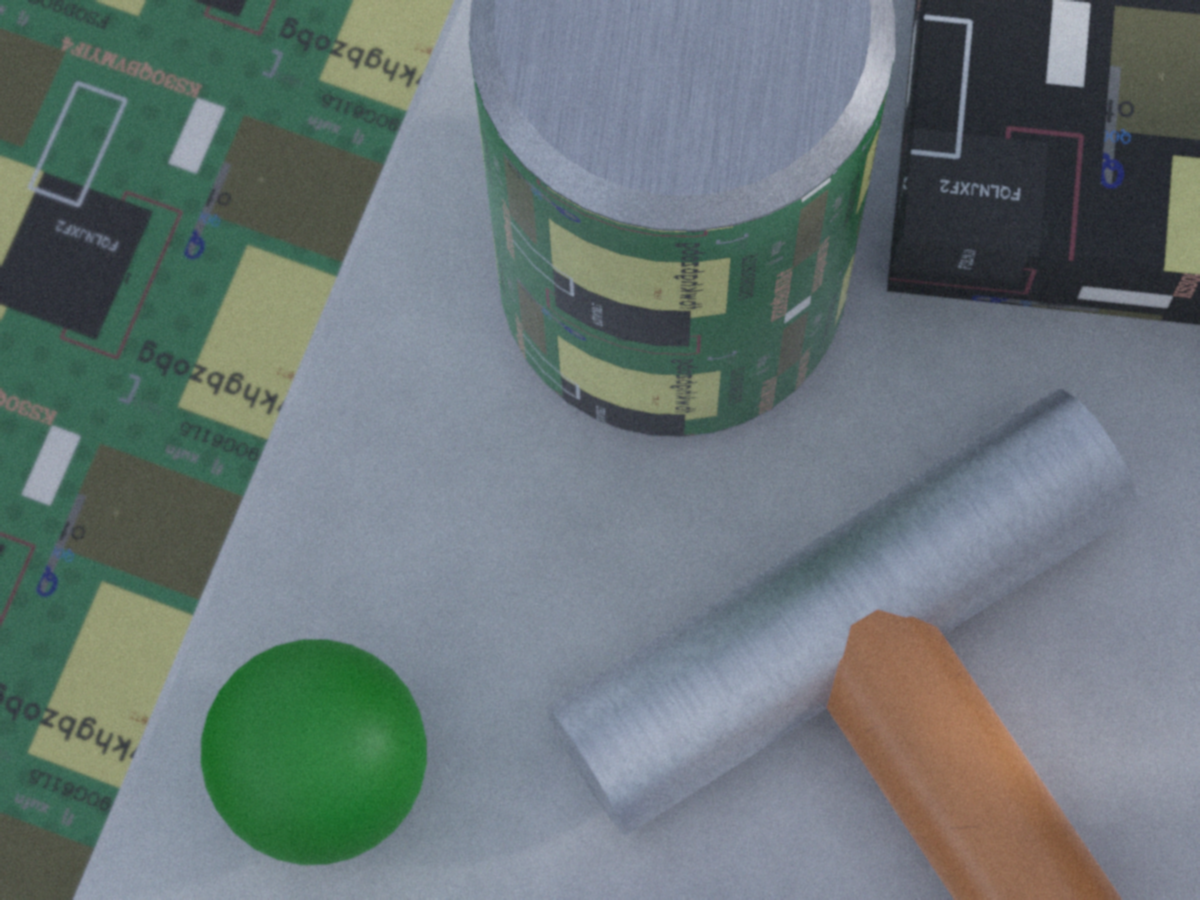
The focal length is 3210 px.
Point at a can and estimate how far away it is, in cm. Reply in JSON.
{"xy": [677, 193], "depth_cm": 48.6}
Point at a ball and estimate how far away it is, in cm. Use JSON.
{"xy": [313, 752], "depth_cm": 54.6}
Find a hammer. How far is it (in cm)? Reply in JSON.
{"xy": [879, 660], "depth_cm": 56.4}
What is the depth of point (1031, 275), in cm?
59.0
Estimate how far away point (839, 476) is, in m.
0.60
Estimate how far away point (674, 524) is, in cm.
59.7
